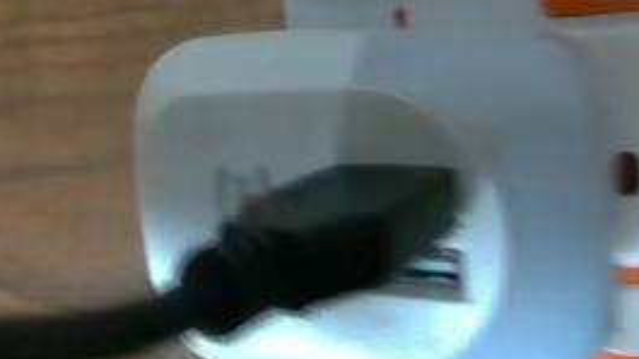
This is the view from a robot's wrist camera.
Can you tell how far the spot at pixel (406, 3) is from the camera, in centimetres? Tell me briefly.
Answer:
12.3 cm.
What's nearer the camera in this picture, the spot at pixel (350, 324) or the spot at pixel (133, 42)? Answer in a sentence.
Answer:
The spot at pixel (350, 324) is nearer the lens.
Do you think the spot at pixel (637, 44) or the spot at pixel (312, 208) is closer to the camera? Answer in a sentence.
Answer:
The spot at pixel (312, 208) sits closer.
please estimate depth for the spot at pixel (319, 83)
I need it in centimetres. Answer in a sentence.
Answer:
I'd say 9.9 cm.
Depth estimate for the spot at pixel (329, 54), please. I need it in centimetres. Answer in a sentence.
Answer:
It's roughly 10.1 cm from the lens.
